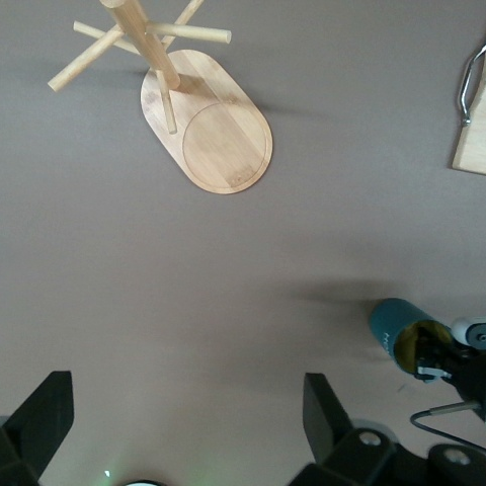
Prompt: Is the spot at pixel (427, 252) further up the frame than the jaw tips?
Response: Yes.

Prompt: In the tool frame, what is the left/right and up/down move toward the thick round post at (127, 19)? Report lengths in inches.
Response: It's 2.3 in left and 9.0 in up.

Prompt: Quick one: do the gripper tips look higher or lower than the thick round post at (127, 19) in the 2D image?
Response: In the 2D image, the gripper tips appear lower than the thick round post at (127, 19).

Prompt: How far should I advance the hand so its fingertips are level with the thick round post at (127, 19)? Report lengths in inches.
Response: Roughly 6.6 in ahead of the tips.

